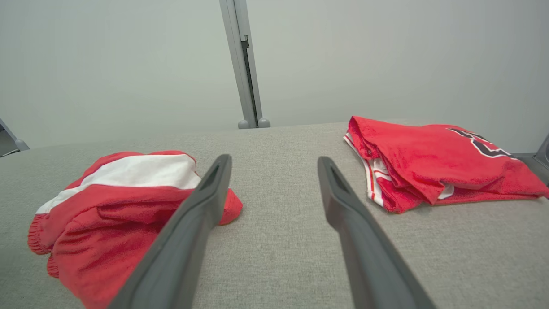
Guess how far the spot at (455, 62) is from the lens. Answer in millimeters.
Around 590 millimeters.
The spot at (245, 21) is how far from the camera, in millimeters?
579 millimeters or so.
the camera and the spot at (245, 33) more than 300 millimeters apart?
Yes.
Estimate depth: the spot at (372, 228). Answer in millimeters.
About 69 millimeters.
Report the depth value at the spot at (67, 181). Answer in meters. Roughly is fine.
0.36 meters.
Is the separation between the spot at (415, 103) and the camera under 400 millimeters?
No.
